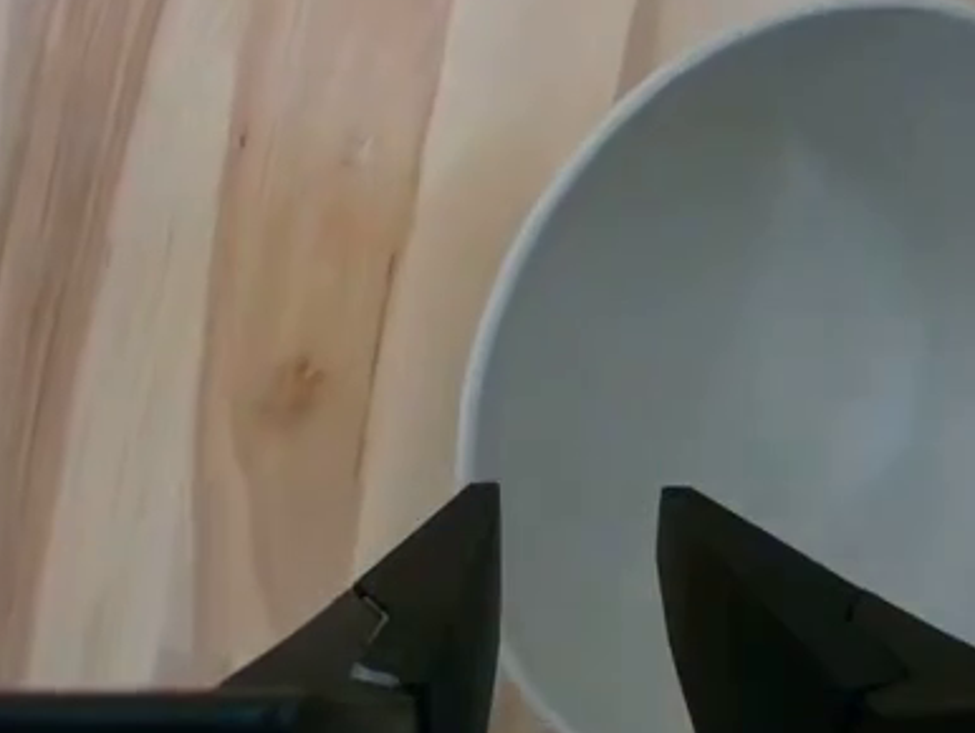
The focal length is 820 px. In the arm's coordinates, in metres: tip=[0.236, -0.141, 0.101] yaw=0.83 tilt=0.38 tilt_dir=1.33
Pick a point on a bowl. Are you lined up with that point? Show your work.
Bowl: pixel (829, 319)
Where the gripper would land: (466, 432)
Gap right in the picture ~ 0.130 m
Gap up in the picture ~ 0.013 m
Picture right, in the arm's axes = (cos(yaw), sin(yaw)) = (cos(0.83), sin(0.83)) = (0.675, 0.738)
Picture up, in the arm's axes = (-sin(yaw), cos(yaw)) = (-0.738, 0.675)
Move = gap right * picture right + gap up * picture up = 0.130 * (0.675, 0.738) + 0.013 * (-0.738, 0.675) = (0.078, 0.105) m
New position = tip + move = (0.236, -0.141) + (0.078, 0.105) = (0.314, -0.036) m
Length of the move = sqrt(0.078**2 + 0.105**2) = 0.131 m
Lined up (within 0.02 m)? 0.131 >= 0.02, so no
